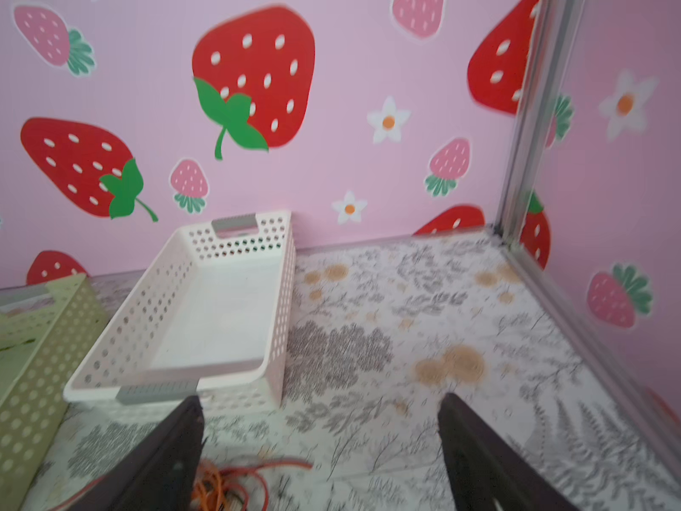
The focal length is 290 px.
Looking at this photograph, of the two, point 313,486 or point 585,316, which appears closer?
point 313,486

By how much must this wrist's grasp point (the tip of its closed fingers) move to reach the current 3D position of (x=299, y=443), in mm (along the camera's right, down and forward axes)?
(-35, 128, 192)

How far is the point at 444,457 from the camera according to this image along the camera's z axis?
9.5cm

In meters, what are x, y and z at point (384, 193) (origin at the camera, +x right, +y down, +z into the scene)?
(0.075, -0.101, 0.505)

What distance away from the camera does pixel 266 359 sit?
266 millimetres

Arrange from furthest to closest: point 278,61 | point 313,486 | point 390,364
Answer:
point 278,61
point 390,364
point 313,486

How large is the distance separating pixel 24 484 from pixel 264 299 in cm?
30.3

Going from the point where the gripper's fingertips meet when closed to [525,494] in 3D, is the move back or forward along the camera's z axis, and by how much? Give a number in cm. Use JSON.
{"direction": "back", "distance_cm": 3.4}

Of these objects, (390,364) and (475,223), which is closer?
(390,364)

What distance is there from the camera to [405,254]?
0.487m

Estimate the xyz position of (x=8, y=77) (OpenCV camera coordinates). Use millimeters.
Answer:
(-484, -242, 377)

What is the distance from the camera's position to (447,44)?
38.6 centimetres

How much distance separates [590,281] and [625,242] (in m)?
0.074

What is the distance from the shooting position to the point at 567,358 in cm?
32.7

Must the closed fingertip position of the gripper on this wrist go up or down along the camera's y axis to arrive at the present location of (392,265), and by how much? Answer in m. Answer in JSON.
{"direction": "up", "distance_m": 0.033}

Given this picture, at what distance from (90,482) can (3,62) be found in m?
0.529

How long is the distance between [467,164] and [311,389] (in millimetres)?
403

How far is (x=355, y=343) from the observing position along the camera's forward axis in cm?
36.8

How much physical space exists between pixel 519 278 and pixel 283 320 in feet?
1.083

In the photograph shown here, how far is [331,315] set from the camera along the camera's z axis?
40.5 cm

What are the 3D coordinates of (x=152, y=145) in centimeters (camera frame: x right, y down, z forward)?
(-30.7, -16.8, 44.1)

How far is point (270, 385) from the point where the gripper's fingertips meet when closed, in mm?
207

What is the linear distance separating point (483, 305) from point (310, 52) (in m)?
0.394

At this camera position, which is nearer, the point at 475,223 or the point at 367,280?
the point at 367,280

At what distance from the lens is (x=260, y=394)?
0.942 ft

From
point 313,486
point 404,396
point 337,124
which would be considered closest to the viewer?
point 313,486

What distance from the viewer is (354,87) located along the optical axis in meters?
0.410
